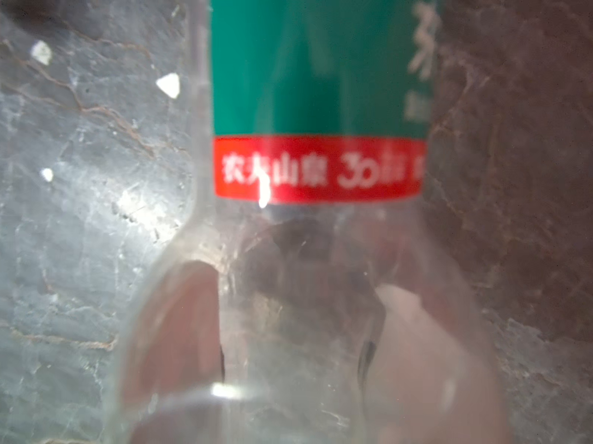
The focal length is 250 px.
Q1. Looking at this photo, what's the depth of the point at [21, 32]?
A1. Approximately 88mm

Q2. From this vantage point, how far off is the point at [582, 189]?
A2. Approximately 119mm

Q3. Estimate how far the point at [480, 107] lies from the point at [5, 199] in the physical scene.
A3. Approximately 205mm

